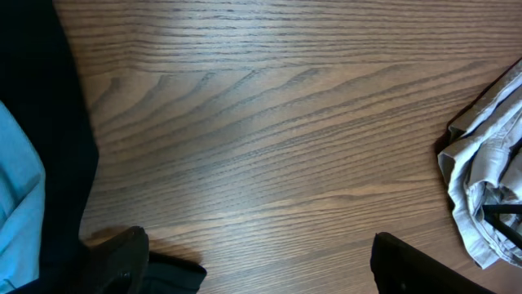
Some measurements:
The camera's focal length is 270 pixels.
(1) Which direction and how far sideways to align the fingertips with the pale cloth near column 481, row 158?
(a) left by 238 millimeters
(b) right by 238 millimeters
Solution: b
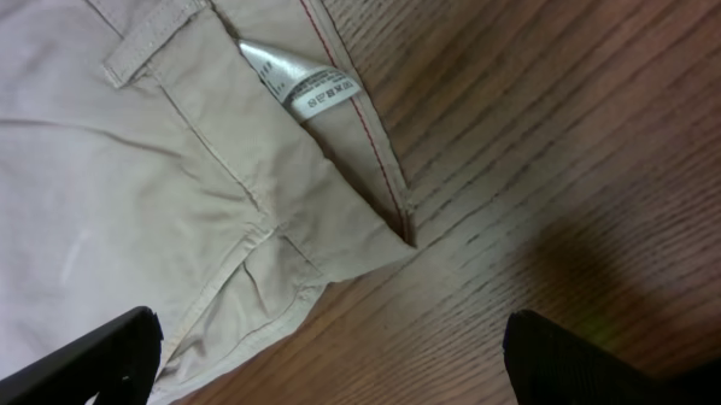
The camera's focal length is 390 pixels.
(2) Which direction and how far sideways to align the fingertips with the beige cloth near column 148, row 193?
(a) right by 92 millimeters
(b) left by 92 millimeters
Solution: b
